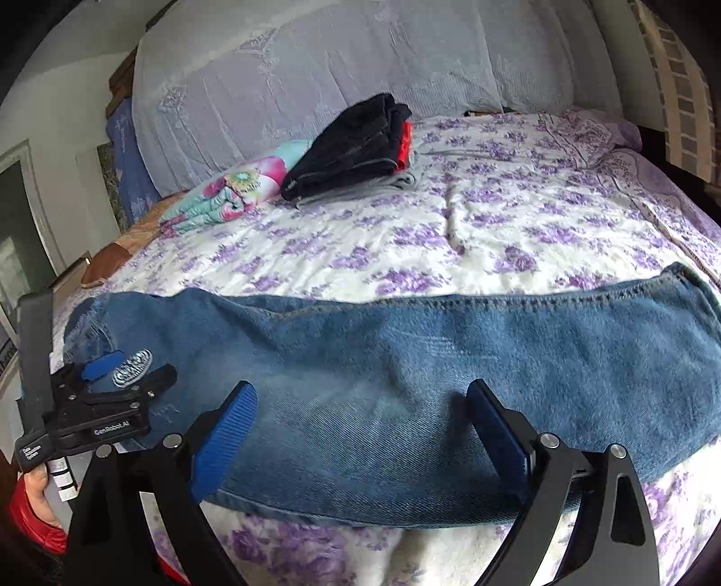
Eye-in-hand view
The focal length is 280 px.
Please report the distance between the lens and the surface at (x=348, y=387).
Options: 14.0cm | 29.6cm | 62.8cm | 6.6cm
14.0cm
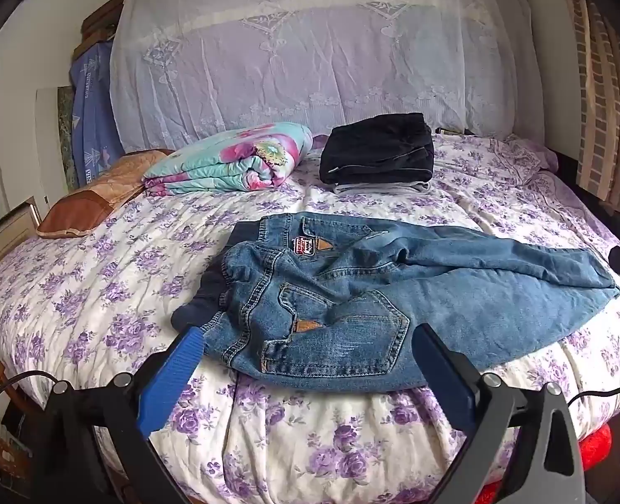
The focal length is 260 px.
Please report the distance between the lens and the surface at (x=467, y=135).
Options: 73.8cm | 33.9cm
73.8cm
